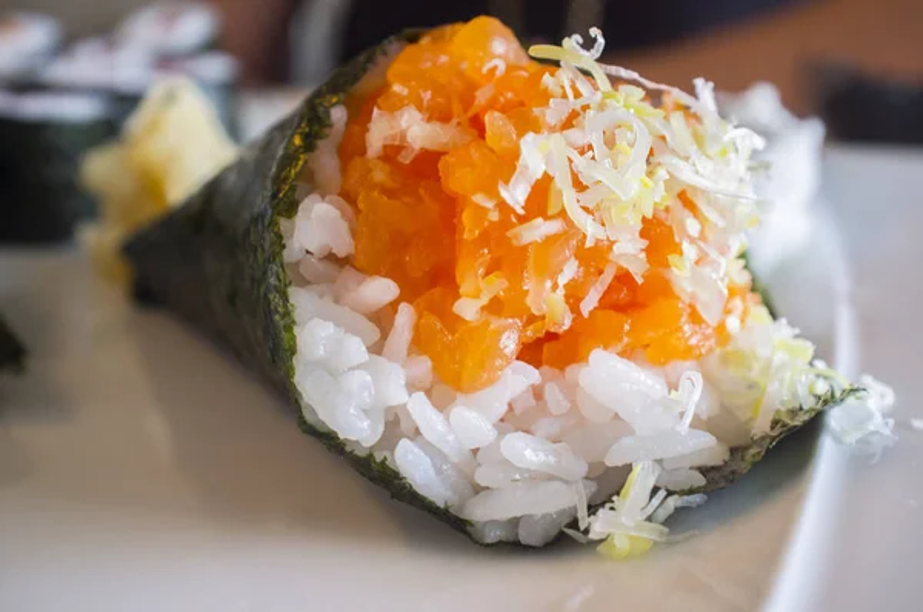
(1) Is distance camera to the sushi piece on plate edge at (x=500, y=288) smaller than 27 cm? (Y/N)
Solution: Y
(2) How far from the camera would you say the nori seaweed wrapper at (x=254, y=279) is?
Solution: 15.5 cm
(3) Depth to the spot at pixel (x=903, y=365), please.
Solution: 16.6 cm
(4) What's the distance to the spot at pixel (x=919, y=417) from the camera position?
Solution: 15.3 cm
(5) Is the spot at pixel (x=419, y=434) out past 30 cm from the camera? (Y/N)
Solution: N
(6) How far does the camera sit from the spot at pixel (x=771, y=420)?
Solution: 14.3 cm
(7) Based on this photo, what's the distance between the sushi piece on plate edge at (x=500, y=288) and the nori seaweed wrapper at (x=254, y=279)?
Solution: 3.1 cm
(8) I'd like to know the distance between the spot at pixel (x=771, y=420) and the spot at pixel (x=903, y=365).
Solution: 3.2 cm
